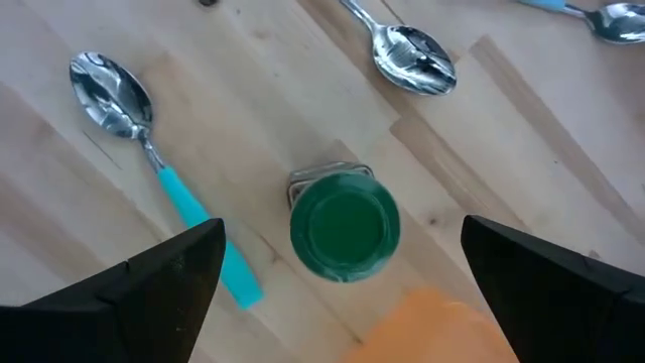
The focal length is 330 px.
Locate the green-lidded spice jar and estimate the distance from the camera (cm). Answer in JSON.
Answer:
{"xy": [345, 226], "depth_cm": 13.0}

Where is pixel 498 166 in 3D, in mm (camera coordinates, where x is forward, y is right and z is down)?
(244, 132, -9)

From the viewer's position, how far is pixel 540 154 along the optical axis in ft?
0.81

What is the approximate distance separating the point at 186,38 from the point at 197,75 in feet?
0.08

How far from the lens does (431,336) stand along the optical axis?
0.19 metres

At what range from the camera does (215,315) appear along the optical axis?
0.23m

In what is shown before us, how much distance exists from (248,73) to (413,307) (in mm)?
200

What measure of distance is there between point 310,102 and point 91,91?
138 mm

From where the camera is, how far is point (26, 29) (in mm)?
212

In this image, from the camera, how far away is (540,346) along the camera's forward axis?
80mm

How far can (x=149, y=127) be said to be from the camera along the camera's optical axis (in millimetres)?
220

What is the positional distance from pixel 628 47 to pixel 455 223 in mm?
184

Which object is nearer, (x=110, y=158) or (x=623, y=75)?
(x=110, y=158)

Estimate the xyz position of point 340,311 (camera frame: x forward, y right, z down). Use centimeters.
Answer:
(24.2, 1.4, 9.7)

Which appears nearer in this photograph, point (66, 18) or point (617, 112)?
point (66, 18)

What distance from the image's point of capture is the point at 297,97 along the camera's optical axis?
0.23 metres

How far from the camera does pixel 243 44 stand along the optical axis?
223mm

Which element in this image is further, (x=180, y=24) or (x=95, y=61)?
(x=180, y=24)
